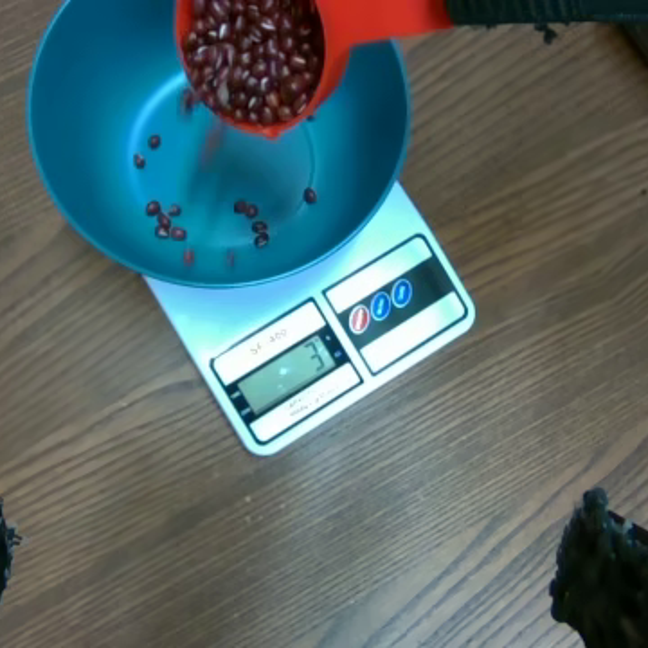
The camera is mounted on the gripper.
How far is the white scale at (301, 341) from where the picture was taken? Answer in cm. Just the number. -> 32.3
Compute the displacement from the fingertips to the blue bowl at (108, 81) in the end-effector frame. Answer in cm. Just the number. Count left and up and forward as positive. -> +9.4, +5.3, +24.9
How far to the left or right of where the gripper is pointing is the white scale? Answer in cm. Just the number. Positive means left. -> -0.4
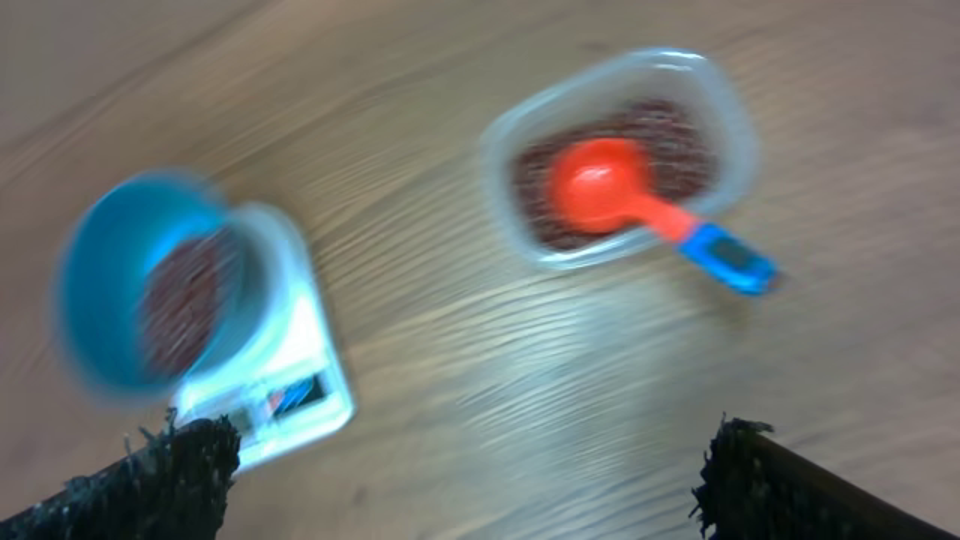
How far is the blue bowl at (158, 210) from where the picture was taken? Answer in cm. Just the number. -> 41.0
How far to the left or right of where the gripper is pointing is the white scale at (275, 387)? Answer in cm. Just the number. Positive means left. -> +17.2
